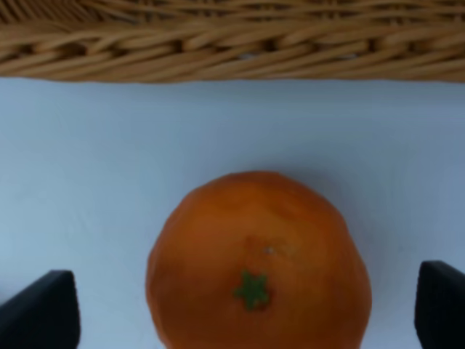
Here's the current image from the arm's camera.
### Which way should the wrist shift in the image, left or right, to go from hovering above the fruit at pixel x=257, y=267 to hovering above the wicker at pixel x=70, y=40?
left

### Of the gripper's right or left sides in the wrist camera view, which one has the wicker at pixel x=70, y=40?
left

